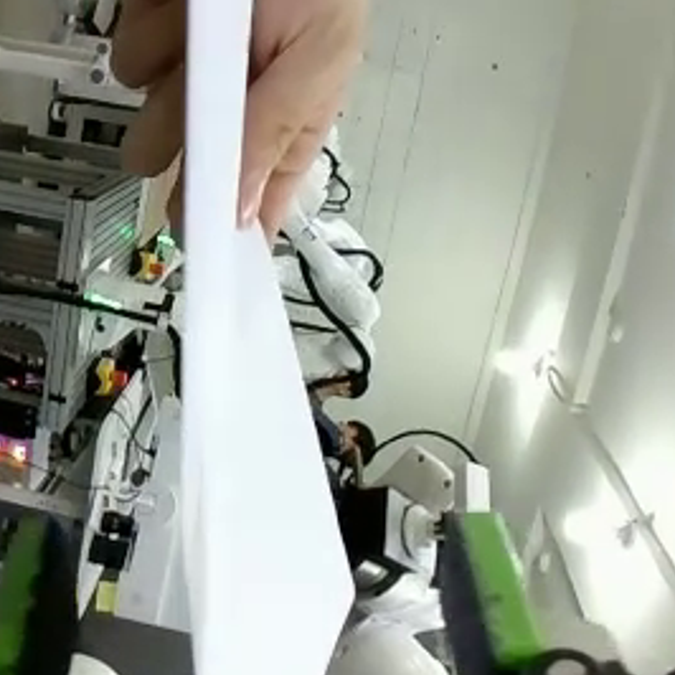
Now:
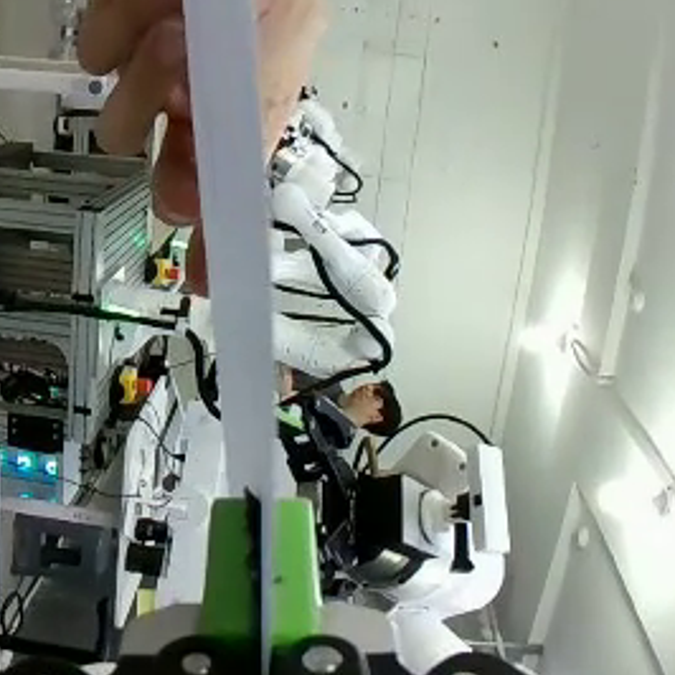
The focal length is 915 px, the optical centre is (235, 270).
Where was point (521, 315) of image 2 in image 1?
[498, 338]
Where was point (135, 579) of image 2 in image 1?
[97, 571]
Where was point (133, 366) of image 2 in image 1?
[111, 358]
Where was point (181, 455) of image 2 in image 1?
[152, 450]
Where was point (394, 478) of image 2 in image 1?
[380, 490]
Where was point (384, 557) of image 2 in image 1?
[364, 568]
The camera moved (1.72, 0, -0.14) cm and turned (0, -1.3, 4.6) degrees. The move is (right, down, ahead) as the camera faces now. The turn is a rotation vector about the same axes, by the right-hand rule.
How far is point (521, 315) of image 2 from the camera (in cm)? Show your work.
Match in image 1: (498, 338)
Lens distortion: too large to triangulate
Estimated depth ≈ 541.7 cm
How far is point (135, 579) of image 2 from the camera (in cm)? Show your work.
Match in image 1: (97, 571)
Lens distortion: too large to triangulate
Estimated depth ≈ 252.2 cm
